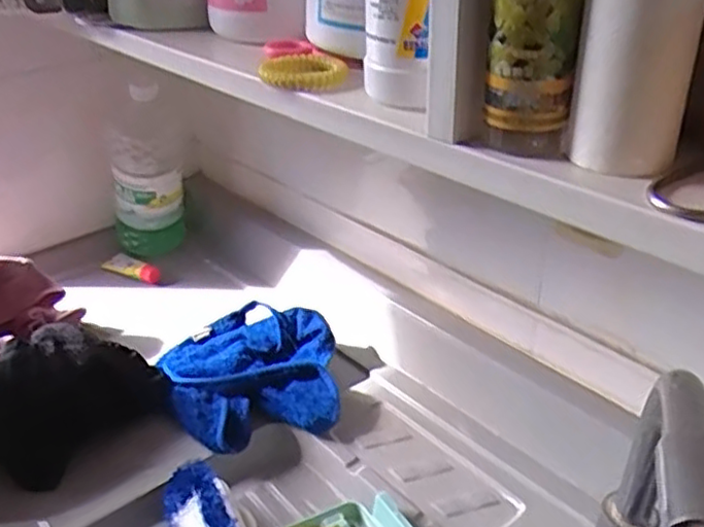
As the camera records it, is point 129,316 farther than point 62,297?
Yes

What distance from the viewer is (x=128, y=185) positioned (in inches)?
38.05

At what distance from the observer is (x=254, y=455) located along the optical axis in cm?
69.5

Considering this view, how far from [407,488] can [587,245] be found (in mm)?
273

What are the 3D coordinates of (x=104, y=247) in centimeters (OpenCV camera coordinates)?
(-37.2, -2.4, 107.3)

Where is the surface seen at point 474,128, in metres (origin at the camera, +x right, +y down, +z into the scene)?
(0.062, -0.068, 0.362)

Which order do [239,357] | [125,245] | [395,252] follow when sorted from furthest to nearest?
[125,245] → [395,252] → [239,357]

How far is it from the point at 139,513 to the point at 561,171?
0.490 m

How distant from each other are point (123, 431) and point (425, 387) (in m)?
0.318

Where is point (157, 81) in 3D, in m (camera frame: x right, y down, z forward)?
(-0.246, -0.230, 0.902)

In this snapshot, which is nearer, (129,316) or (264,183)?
(129,316)

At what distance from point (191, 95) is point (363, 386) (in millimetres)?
467

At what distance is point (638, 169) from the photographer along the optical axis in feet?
1.050

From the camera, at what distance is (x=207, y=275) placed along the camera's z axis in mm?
1004

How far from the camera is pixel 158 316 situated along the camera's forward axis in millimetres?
929

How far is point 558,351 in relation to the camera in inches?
27.19

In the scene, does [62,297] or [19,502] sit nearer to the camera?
[19,502]

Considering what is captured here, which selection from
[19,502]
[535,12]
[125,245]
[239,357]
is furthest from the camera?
[125,245]

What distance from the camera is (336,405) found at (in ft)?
2.341

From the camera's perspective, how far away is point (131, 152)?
3.038 feet

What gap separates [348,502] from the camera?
644mm

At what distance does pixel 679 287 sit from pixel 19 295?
0.668 m

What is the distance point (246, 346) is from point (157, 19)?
0.345m
